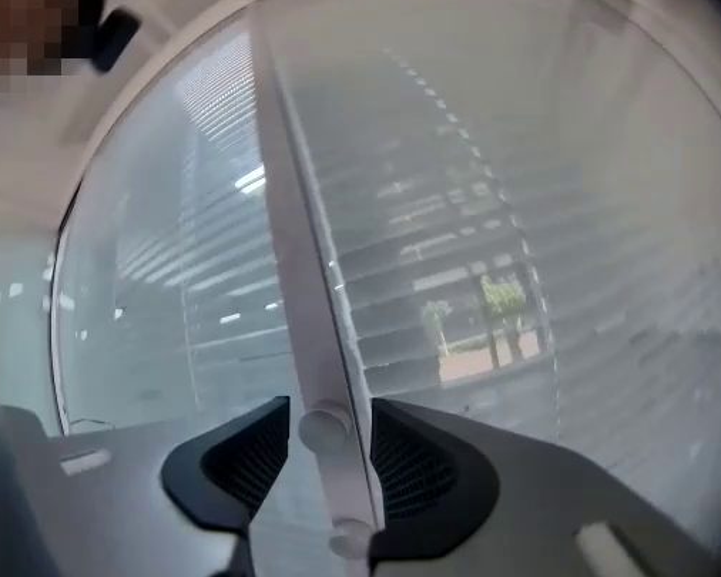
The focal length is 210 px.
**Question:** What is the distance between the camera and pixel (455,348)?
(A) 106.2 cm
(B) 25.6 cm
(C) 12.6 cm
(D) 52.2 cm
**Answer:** (C) 12.6 cm

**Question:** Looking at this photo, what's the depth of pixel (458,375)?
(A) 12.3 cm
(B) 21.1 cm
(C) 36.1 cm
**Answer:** (A) 12.3 cm

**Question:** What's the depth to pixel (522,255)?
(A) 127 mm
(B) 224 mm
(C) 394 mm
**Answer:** (A) 127 mm

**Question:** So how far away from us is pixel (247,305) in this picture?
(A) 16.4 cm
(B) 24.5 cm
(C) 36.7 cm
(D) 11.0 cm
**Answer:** (A) 16.4 cm

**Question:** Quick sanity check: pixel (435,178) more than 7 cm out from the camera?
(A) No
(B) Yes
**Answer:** (B) Yes

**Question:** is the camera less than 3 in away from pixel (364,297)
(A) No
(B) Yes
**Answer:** (A) No

